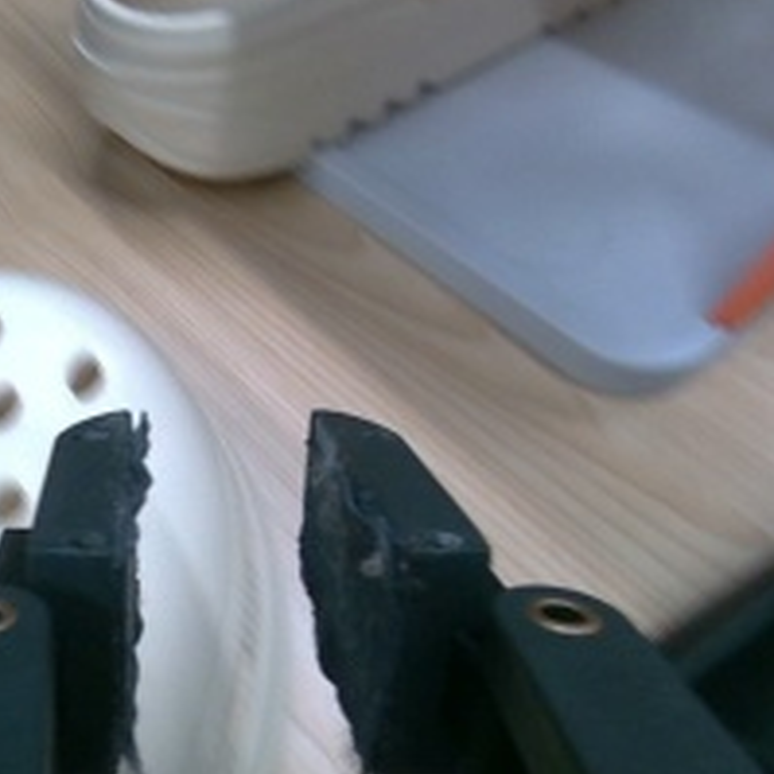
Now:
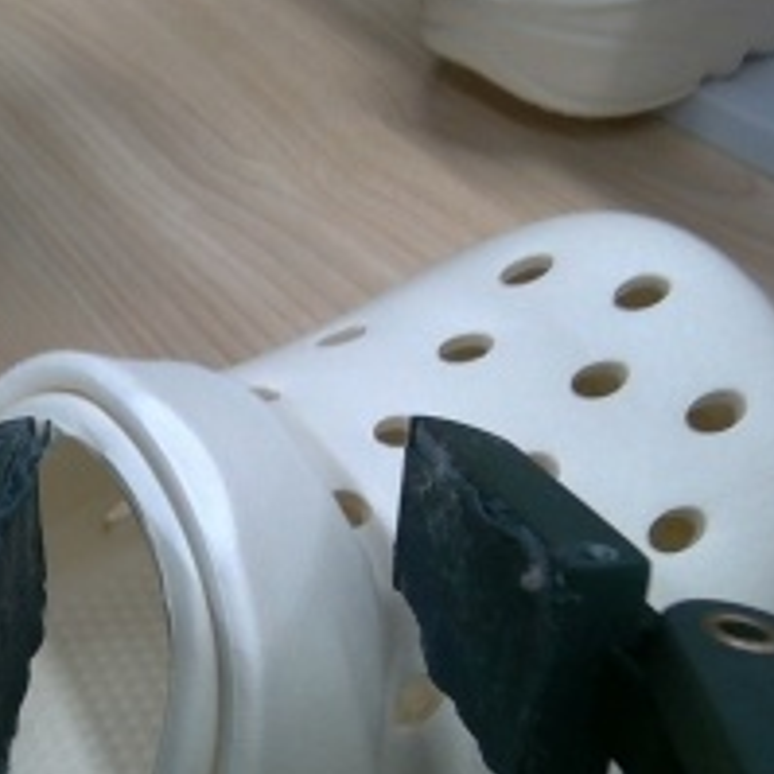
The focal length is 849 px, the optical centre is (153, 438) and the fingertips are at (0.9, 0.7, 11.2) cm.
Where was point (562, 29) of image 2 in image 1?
[170, 102]
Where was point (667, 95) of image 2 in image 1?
[271, 161]
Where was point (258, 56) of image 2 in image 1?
out of view
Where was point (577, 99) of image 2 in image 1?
[201, 163]
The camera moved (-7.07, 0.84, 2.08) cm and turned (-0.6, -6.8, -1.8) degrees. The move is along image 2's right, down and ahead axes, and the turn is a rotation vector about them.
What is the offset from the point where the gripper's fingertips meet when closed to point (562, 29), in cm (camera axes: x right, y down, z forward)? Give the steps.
Same point in image 1: (170, 102)
Lens distortion: small
Without the rotation = (170, 102) rotated by (0.6, 6.8, 1.8) degrees = (283, 90)
Disparity in x = 283 − 562 = -279 px
Pixels from centre = 283 − 153 = 130 px
Depth = (focal length × move right − pixels from centre × move ahead) ÷ disparity = (849 × (-7.07) − 130 × 2.08) ÷ (-279) = (-6002.43 − 270.4) ÷ (-279) = -6272.83 ÷ (-279) = 22.5 cm
Right of the camera ≈ 10.9 cm
Down from the camera ≈ -11.0 cm
From the fingertips = (right, down, depth) − fingertips = (10.9, -11.0, 22.5) − (0.9, 0.7, 11.2) = (10.0, -11.7, 11.3) cm
Would closing now pinch that exact spot? no
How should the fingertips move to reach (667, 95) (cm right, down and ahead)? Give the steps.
Same point in image 1: (271, 161)
Lens distortion: small
Without the rotation = (271, 161) rotated by (0.6, 6.8, 1.8) degrees = (386, 150)
Disparity in x = 386 − 667 = -281 px
Pixels from centre = 386 − 153 = 233 px
Depth = (focal length × move right − pixels from centre × move ahead) ÷ disparity = (849 × (-7.07) − 233 × 2.08) ÷ (-281) = (-6002.43 − 484.64) ÷ (-281) = -6487.07 ÷ (-281) = 23.1 cm
Right of the camera ≈ 14.1 cm
Down from the camera ≈ -9.5 cm
From the fingertips = (right, down, depth) − fingertips = (14.1, -9.5, 23.1) − (0.9, 0.7, 11.2) = (13.2, -10.2, 11.9) cm
Would closing now pinch that exact spot? no
